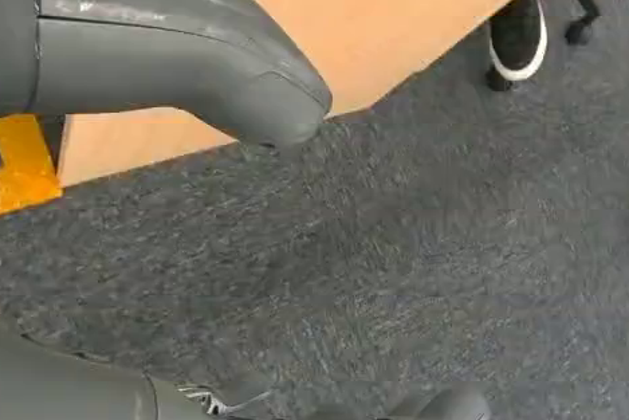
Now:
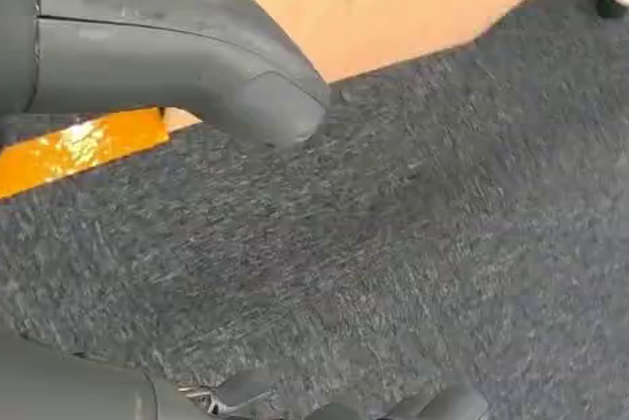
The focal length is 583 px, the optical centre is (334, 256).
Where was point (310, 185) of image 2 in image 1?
[208, 242]
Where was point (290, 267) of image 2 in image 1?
[186, 324]
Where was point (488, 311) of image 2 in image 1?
[386, 366]
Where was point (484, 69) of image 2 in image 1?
[382, 133]
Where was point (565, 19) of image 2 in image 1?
[457, 90]
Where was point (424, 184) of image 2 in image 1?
[323, 242]
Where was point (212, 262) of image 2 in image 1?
[103, 319]
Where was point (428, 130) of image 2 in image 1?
[327, 190]
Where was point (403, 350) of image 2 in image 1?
[300, 406]
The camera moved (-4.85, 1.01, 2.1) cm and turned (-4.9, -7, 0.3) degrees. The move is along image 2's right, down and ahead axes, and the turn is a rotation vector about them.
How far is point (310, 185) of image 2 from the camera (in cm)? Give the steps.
Match in image 1: (208, 242)
Lens distortion: small
With the camera's turn undone = (208, 242) rotated by (4.9, 7, -0.3) degrees = (280, 193)
Shift in x = 280 - 310 = -30 px
Pixels from centre = 280 - 334 = -54 px
Depth = (focal length × move right - pixels from centre × move ahead) / shift = (583 × (-4.85) - (-54) × 2.1) / (-30) = (-2827.55 - (-113.4)) / (-30) = -2714.15 / (-30) = 90.5 cm
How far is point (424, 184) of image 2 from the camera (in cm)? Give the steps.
Match in image 1: (323, 242)
Lens distortion: small
With the camera's turn undone = (323, 242) rotated by (4.9, 7, -0.3) degrees = (394, 191)
Shift in x = 394 - 424 = -30 px
Pixels from centre = 394 - 334 = 60 px
Depth = (focal length × move right - pixels from centre × move ahead) / shift = (583 × (-4.85) - 60 × 2.1) / (-30) = (-2827.55 - 126) / (-30) = -2953.55 / (-30) = 98.5 cm
